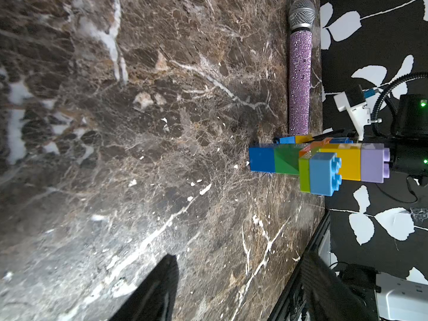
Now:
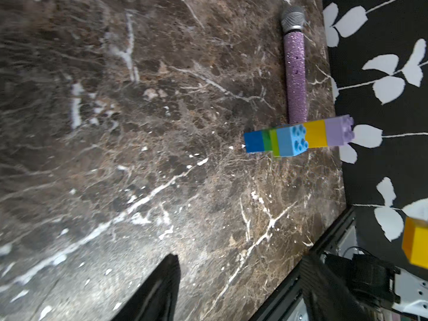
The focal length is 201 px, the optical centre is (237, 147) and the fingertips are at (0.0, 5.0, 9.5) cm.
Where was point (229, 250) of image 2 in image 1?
[229, 291]
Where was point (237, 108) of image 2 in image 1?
[244, 117]
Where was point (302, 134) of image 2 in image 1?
[337, 167]
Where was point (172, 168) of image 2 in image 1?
[169, 204]
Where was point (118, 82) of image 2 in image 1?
[95, 81]
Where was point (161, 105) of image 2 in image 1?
[157, 116]
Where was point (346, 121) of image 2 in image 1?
[386, 155]
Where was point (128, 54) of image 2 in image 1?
[111, 37]
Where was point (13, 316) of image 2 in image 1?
out of view
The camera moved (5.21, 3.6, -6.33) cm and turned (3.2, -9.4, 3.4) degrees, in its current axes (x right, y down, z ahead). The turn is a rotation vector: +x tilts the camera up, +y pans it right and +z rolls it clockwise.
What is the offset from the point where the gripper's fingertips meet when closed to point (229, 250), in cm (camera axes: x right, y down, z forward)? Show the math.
Match in image 1: (229, 291)
Lens distortion: small
With the camera's turn undone = (229, 291) rotated by (-3.2, 9.4, -3.4) degrees = (272, 310)
Disparity in y = 310 - 250 = 60 px
Pixels from centre = 310 - 147 = 163 px
Depth = (focal length * move down - pixels from centre * move ahead) / disparity = (201 * 3.6 - 163 * (-6.33)) / 60 = (723.6 - (-1031.79)) / 60 = 1755.39 / 60 = 29.3 cm
Right of the camera ~ -1.2 cm
Down from the camera ~ 14.0 cm
Offset = (right, down, depth) - fingertips = (-1.2, 14.0, 29.3) - (0.0, 5.0, 9.5) = (-1.2, 9.0, 19.8) cm
Between the fingers? no
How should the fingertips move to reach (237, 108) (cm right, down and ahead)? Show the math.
Match in image 1: (244, 117)
Lens distortion: small
With the camera's turn undone = (244, 117) rotated by (-3.2, 9.4, -3.4) degrees = (276, 127)
Disparity in x = 276 - 237 = 39 px
Pixels from centre = 276 - 237 = 39 px
Depth = (focal length * move right - pixels from centre * move ahead) / disparity = (201 * 5.21 - 39 * (-6.33)) / 39 = (1047.21 - (-246.87)) / 39 = 1294.08 / 39 = 33.2 cm
Right of the camera ~ 0.0 cm
Down from the camera ~ -6.1 cm
Offset = (right, down, depth) - fingertips = (0.0, -6.1, 33.2) - (0.0, 5.0, 9.5) = (0.0, -11.1, 23.7) cm
Between the fingers? no
